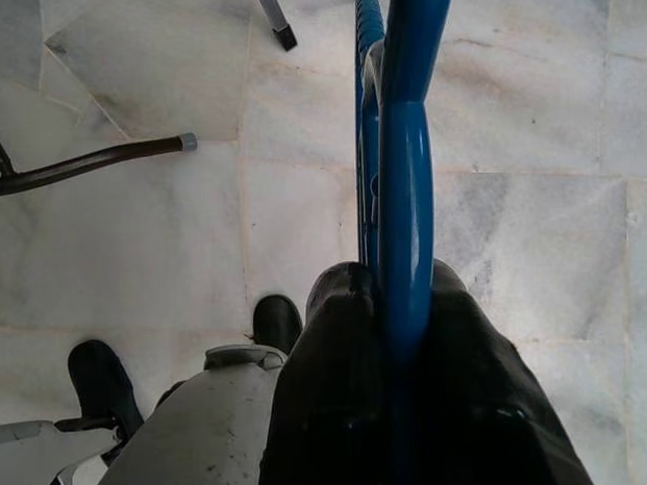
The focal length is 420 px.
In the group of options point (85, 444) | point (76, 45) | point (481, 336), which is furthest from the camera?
point (76, 45)

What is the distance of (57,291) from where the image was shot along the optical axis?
2.115 feet

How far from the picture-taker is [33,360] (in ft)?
2.118

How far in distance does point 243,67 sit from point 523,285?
0.562 m

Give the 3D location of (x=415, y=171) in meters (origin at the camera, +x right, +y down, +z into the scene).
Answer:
(0.015, -0.011, 0.066)

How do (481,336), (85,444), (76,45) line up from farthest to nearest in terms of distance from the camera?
(76,45)
(85,444)
(481,336)

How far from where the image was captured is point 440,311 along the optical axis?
6.9 centimetres

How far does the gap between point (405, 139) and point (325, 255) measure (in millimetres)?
581

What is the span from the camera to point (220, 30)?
652 mm

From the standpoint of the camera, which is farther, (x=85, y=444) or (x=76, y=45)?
(x=76, y=45)

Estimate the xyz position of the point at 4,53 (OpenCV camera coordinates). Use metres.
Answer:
(-0.503, -0.298, 0.645)

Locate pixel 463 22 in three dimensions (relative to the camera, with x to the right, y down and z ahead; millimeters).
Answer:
(224, -355, 664)

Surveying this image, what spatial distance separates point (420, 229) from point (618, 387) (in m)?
0.782

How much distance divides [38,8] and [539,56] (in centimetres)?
80.2

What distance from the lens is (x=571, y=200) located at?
0.664 metres

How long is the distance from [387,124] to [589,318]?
742mm

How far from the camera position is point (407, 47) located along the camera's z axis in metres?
0.061

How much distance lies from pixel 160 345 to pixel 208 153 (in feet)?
1.010

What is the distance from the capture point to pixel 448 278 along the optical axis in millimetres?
79

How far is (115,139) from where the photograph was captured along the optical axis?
2.131ft

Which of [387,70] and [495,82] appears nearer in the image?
[387,70]

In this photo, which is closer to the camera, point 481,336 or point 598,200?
point 481,336

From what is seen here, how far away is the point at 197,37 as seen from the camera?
65.1 cm
